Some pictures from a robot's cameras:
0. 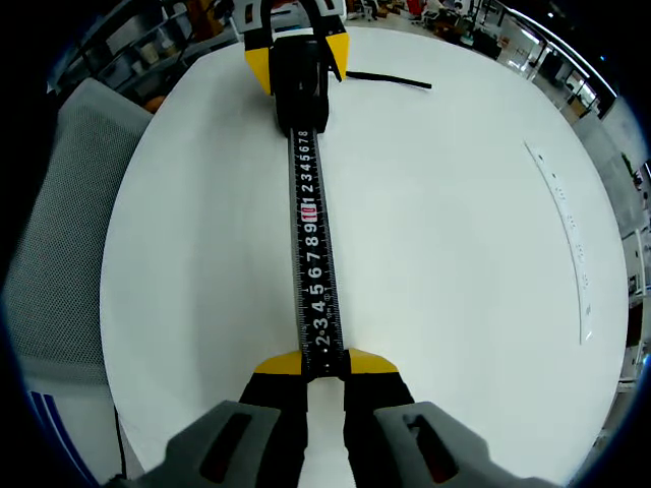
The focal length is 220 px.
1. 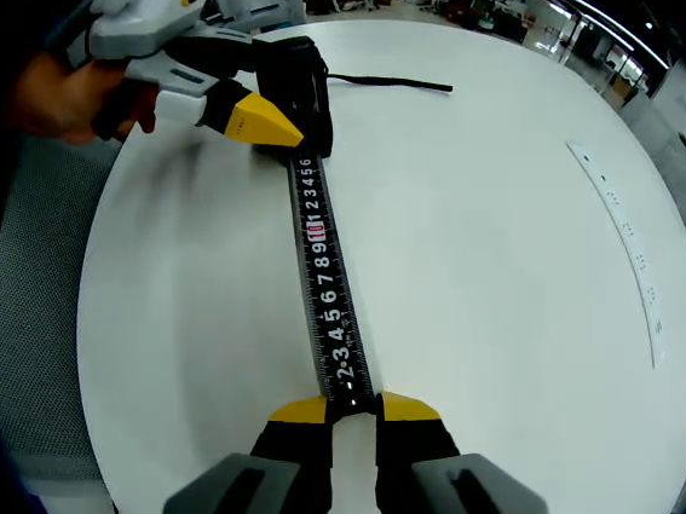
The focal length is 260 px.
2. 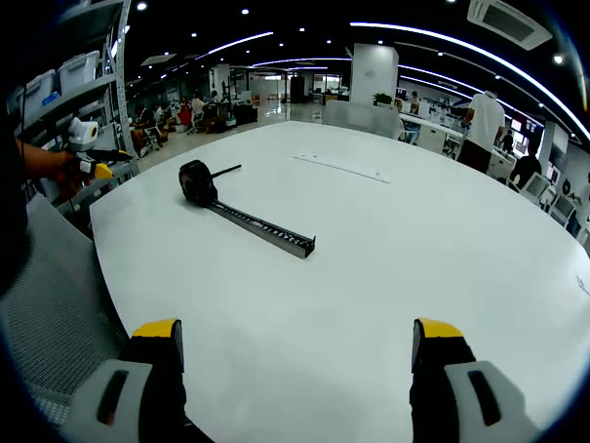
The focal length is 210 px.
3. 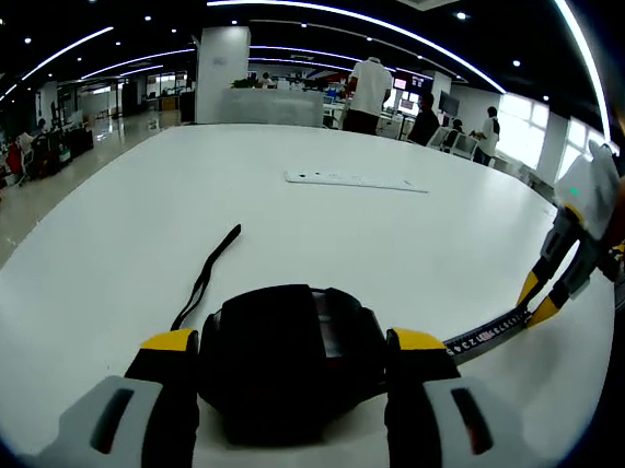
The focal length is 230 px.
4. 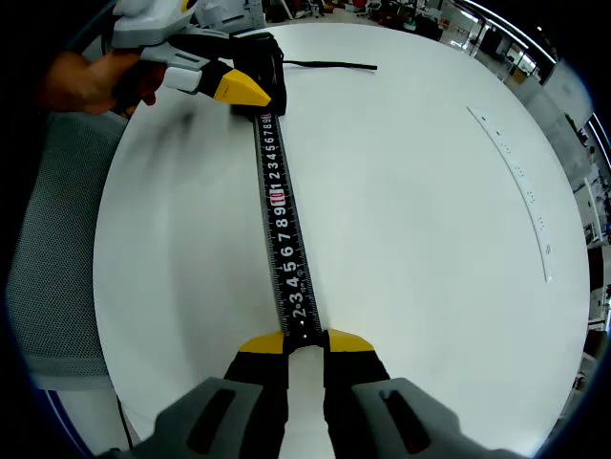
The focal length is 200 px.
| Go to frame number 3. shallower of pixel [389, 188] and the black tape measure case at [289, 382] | the black tape measure case at [289, 382] |
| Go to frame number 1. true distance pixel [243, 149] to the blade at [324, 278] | 14.6 cm |
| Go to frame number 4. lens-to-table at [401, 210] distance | 14.7 cm |
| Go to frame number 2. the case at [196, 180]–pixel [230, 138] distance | 60.1 cm |
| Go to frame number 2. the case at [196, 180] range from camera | 36.3 cm |
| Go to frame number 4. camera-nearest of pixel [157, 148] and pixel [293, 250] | pixel [293, 250] |
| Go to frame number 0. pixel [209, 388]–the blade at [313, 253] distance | 12.7 cm |
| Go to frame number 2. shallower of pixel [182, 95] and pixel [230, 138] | pixel [230, 138] |
